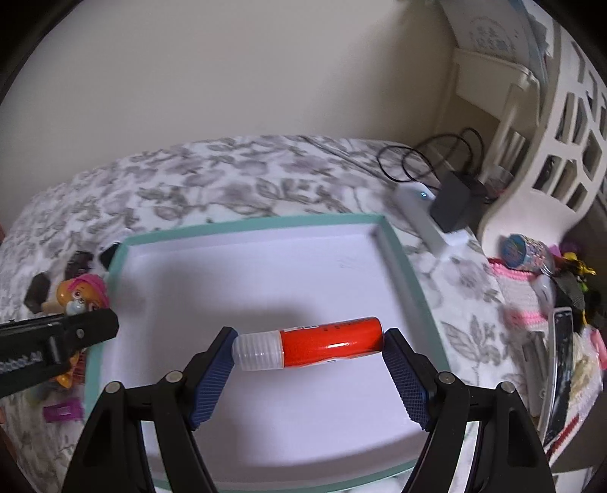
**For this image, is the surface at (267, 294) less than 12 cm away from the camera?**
No.

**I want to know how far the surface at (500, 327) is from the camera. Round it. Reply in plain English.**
19 cm from the camera.

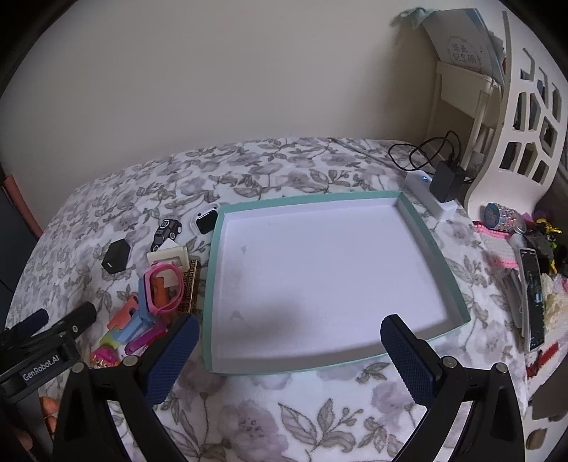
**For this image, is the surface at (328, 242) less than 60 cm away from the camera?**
Yes.

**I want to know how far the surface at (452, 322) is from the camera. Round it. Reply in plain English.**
20 cm from the camera.

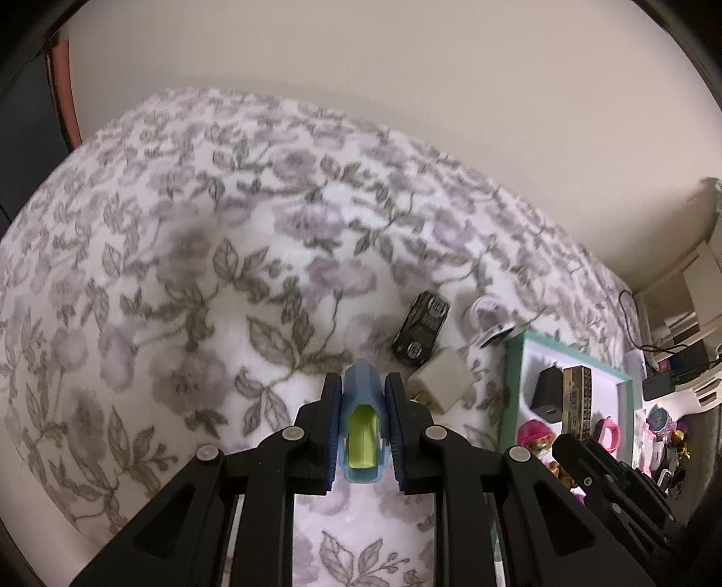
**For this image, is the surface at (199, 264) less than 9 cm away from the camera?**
No.

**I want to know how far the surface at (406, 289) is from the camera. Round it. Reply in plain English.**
27 cm from the camera.

